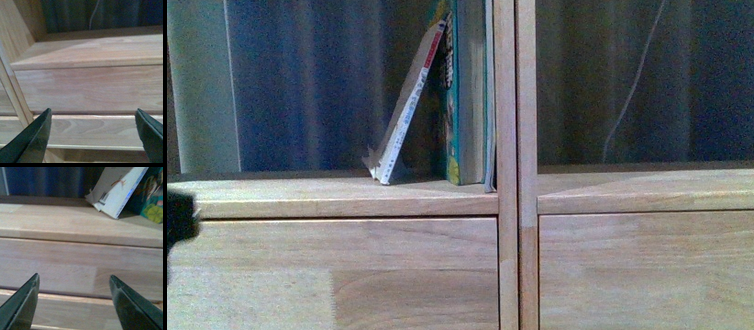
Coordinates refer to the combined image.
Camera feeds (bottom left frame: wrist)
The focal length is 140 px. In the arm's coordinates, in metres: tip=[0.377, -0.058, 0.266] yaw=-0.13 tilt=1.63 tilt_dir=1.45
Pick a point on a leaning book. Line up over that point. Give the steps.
Leaning book: at (117, 192)
Where the gripper would land: (71, 305)
Offset right in the image ≈ 0.110 m
Offset up in the image ≈ 0.244 m
Image right, in the arm's axes = (cos(yaw), sin(yaw)) = (cos(-0.13), sin(-0.13)) = (0.992, -0.130)
Image up, in the arm's axes = (-sin(yaw), cos(yaw)) = (0.130, 0.992)
Move = offset right × image right + offset up × image up = 0.110 × (0.992, -0.130) + 0.244 × (0.130, 0.992) = (0.141, 0.228) m
Goal = tip + move = (0.377, -0.058) + (0.141, 0.228) = (0.518, 0.170) m
Distance to move = √(0.141² + 0.228²) = 0.268 m
Lined up to begin with (within 0.02 m)? 0.268 ≥ 0.02, so no
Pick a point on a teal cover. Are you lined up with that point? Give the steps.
Teal cover: at (154, 197)
Where the gripper would land: (71, 305)
Offset right in the image ≈ 0.181 m
Offset up in the image ≈ 0.220 m
Image right, in the arm's axes = (cos(yaw), sin(yaw)) = (cos(-0.13), sin(-0.13)) = (0.992, -0.130)
Image up, in the arm's axes = (-sin(yaw), cos(yaw)) = (0.130, 0.992)
Move = offset right × image right + offset up × image up = 0.181 × (0.992, -0.130) + 0.220 × (0.130, 0.992) = (0.208, 0.195) m
Goal = tip + move = (0.377, -0.058) + (0.208, 0.195) = (0.585, 0.137) m
Distance to move = √(0.208² + 0.195²) = 0.285 m
Lined up (within 0.02 m)? 0.285 ≥ 0.02, so no
